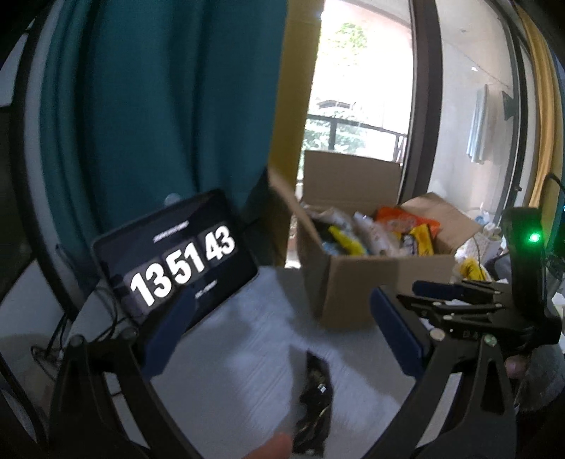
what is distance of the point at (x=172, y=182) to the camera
30.4 cm.

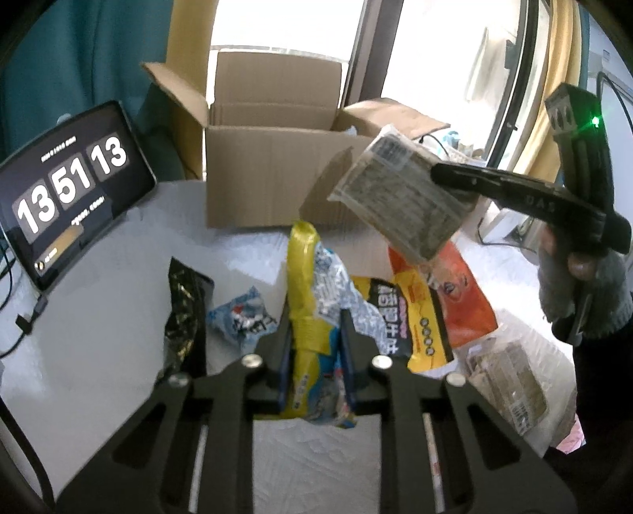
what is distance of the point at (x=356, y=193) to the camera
21.2 cm.

